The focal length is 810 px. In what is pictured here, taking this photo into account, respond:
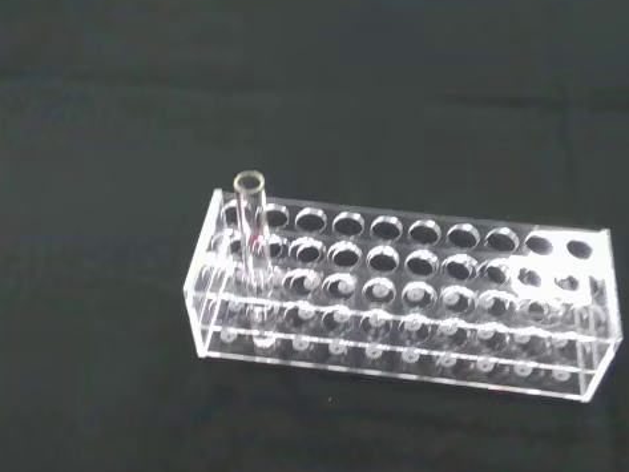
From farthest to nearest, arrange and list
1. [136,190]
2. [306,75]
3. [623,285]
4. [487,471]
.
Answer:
[306,75], [136,190], [623,285], [487,471]

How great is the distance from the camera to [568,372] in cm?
50.8

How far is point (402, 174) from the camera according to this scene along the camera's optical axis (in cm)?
62.8

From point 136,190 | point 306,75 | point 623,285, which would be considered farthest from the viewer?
point 306,75

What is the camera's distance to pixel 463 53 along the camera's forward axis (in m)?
0.720

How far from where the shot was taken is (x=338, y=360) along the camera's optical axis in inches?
20.57

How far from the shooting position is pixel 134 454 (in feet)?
1.608

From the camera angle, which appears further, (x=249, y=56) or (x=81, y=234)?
(x=249, y=56)

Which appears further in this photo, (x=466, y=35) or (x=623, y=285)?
(x=466, y=35)

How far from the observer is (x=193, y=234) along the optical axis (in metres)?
0.593

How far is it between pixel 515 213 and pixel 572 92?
0.501 feet

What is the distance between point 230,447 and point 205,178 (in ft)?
0.725

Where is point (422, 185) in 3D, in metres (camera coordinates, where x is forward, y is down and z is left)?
(0.620, -0.039, -0.083)

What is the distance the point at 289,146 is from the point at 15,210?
8.27 inches

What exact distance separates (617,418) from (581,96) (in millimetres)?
298

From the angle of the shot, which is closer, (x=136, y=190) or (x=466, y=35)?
(x=136, y=190)

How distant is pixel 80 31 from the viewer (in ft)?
2.444

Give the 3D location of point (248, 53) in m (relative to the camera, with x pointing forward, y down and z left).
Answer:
(0.722, -0.163, 0.059)

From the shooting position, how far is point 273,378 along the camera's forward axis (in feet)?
1.703

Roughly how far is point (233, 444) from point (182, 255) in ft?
0.490

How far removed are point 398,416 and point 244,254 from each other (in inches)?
5.56

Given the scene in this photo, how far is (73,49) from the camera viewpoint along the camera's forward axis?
28.63 inches

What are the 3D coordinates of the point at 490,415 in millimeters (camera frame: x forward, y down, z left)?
(501, 111, -108)
